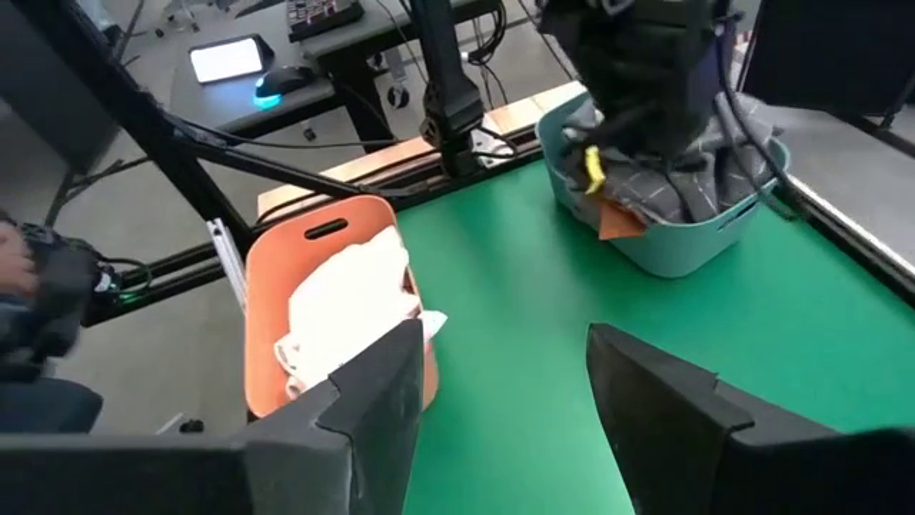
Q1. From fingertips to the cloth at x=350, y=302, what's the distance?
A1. 45 centimetres

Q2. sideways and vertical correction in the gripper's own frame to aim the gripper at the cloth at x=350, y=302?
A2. 14 centimetres to the left and 18 centimetres down

